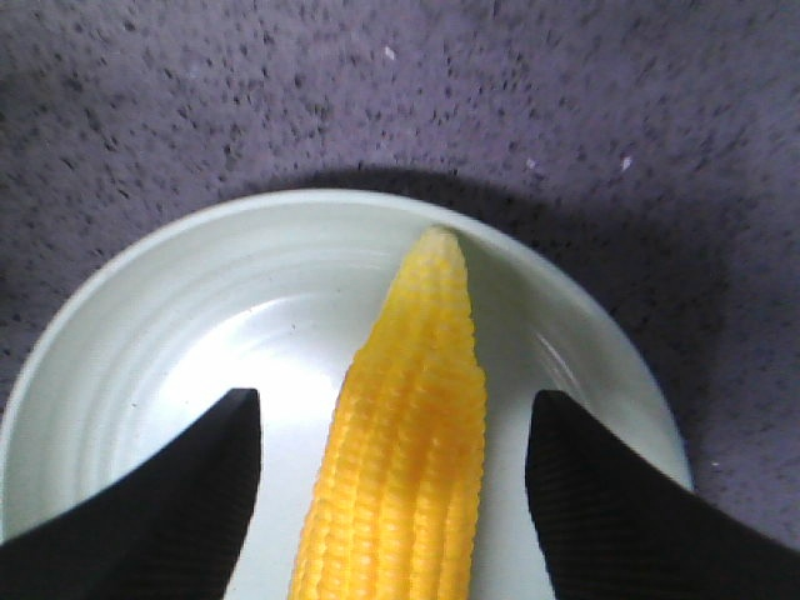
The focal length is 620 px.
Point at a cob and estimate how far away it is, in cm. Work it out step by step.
Position in the image: (393, 513)
Opposite edges: (335, 410), (484, 428)
Size in the image = sqrt((484 - 335)^2 + (428 - 410)^2) = 150 px
Physical size: about 3.7 cm
Distance = focal length * physical size / size in the image = 620 * 3.7 / 150 = 15.3 cm
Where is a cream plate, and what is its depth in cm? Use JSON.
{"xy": [256, 293], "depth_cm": 18.1}
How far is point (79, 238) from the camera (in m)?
0.196
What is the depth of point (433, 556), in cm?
14.4
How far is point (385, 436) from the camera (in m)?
0.145
